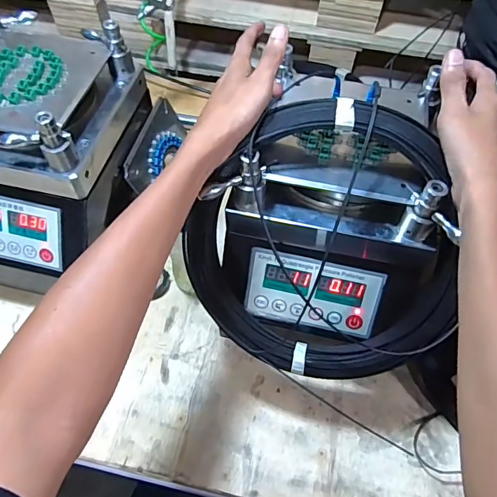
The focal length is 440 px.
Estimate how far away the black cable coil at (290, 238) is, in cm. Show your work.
Edges: (321, 98), (321, 378)
Real size ≈ 29.2 cm
Size in pixels = 378 − 98 = 280 px
Depth = focal length × real size / size in pixels = 440 × 29.2 / 280 = 45.9 cm
